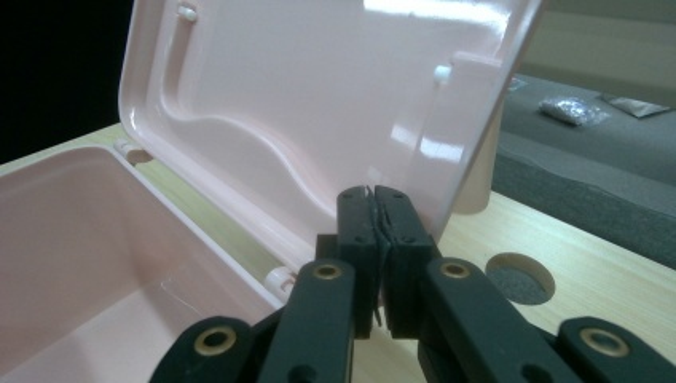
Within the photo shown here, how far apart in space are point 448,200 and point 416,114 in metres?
0.04

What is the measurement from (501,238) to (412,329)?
0.828 feet

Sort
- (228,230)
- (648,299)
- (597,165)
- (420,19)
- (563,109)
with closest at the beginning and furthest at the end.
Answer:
(420,19) < (648,299) < (228,230) < (597,165) < (563,109)

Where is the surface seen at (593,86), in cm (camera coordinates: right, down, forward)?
(88.0, -35.8, 117.9)

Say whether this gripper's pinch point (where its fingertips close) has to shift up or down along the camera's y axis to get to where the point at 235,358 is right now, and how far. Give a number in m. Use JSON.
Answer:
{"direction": "down", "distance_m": 0.019}

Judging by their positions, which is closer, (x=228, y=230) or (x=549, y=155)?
(x=228, y=230)

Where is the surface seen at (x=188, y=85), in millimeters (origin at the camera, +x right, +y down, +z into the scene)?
(-96, -69, 223)

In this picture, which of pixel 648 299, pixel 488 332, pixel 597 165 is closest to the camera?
pixel 488 332

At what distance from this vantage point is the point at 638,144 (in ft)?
4.83

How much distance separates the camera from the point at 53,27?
0.72m

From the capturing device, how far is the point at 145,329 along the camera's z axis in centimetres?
24.6

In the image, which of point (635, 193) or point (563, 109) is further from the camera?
point (563, 109)

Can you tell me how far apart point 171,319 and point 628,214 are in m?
1.48

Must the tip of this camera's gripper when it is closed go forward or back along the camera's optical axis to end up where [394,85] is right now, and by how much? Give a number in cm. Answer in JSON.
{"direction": "forward", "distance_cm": 2.6}

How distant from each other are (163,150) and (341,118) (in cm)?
12.6

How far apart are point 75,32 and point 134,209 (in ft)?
2.53

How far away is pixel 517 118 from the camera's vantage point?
1.69 metres

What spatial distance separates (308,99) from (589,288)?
0.815 ft

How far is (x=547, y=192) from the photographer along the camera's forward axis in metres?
1.33

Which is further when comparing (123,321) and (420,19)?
(123,321)

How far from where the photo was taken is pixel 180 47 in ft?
0.72

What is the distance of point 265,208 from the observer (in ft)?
0.59

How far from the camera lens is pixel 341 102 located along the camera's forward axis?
0.16m

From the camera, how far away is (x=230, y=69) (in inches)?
7.96

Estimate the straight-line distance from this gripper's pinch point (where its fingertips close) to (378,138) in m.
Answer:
0.04

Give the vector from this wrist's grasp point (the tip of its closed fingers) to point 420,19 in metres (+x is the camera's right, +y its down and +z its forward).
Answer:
(0.022, -0.070, 0.015)

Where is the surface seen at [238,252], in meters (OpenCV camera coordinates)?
(-0.087, 0.054, 0.303)
